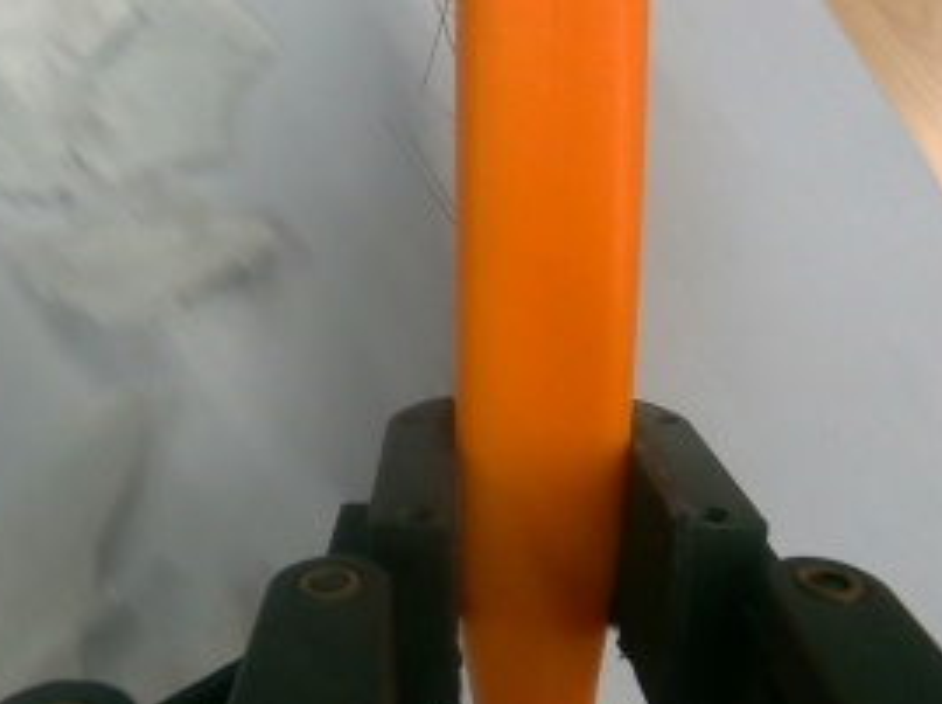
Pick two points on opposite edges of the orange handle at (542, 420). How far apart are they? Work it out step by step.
Physical size ≈ 2.0 cm
Endpoints: (460, 420), (628, 420)
Size in the image = 628 - 460 = 168 px
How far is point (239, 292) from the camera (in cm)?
16.4
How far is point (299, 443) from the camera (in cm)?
16.3
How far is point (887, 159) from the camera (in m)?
0.211
